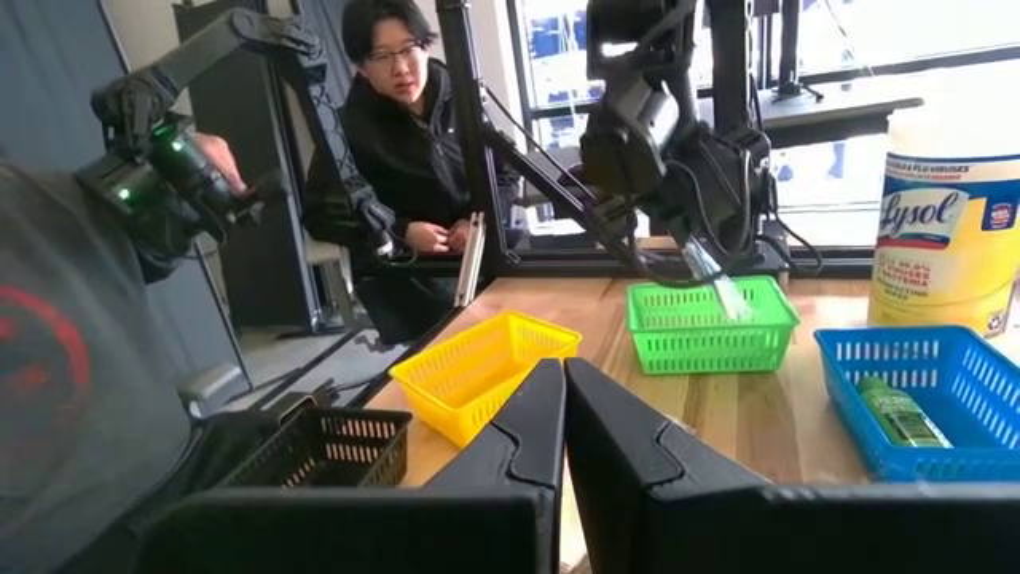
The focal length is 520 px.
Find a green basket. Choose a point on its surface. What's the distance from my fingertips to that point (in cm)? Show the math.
Where the fingertips would meet: at (570, 375), depth ≈ 10.9 cm
Green basket: at (689, 342), depth ≈ 48.9 cm
Forward = object depth - fingertip depth = 48.9 - 10.9 = 38.0 cm
Right of the fingertips ≈ 14.9 cm
Down from the fingertips ≈ 3.3 cm
Total distance = √(forward² + right² + down²) = √(38.0² + 14.9² + 3.3²) = 40.9 cm
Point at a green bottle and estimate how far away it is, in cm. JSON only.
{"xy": [912, 431], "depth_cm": 35.4}
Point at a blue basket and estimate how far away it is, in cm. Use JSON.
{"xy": [936, 361], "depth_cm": 41.7}
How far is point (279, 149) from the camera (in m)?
2.586
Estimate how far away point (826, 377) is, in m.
0.438
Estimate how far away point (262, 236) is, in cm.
276.9
